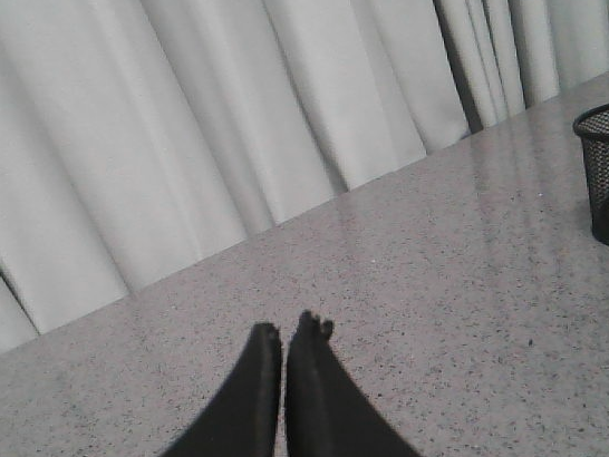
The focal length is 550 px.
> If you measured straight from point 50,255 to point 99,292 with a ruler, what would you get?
roughly 7.0 cm
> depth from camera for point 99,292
roughly 63.2 cm
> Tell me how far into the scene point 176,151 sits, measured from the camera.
roughly 61.5 cm
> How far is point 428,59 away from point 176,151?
roughly 39.6 cm
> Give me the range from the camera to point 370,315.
roughly 46.6 cm
